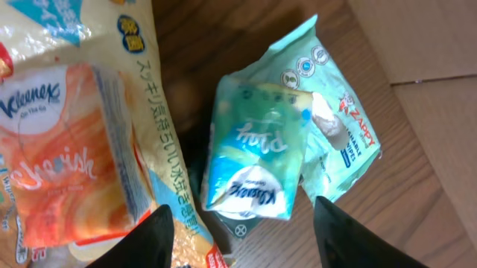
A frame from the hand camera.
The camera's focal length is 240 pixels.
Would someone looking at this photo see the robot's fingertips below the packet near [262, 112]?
Yes
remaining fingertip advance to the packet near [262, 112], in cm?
Approx. 5.3 cm
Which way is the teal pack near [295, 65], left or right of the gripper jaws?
Right
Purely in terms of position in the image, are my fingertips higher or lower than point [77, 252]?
Higher
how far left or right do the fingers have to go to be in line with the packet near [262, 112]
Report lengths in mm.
Right by 14 mm
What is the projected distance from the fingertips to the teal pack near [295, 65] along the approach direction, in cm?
Approx. 9.6 cm
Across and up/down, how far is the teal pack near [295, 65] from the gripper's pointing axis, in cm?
Right by 4.0 cm and up by 4.5 cm
